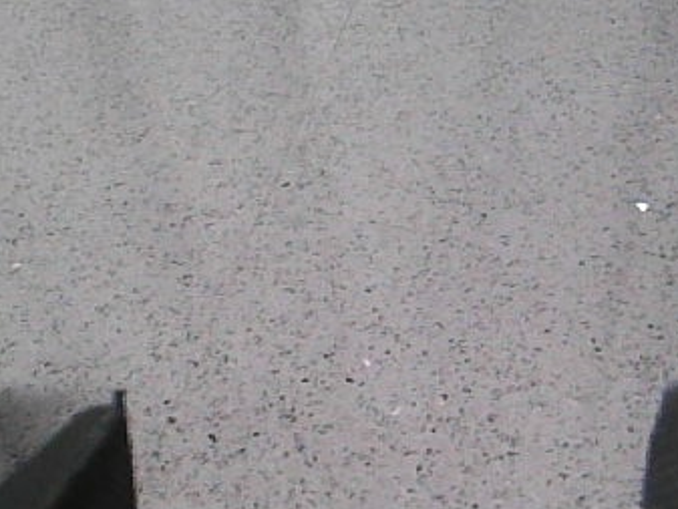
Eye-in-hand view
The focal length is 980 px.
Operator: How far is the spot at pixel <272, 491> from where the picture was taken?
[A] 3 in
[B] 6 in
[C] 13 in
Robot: [C]
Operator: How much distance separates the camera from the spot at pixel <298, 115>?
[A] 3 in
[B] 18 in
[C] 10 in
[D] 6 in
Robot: [B]
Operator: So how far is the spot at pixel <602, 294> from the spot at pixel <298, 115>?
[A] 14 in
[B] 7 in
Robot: [B]
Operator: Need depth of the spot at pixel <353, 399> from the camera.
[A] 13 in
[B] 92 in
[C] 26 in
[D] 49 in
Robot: [A]
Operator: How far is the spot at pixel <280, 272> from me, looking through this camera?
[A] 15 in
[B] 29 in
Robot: [A]
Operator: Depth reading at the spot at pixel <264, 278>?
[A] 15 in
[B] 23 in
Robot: [A]
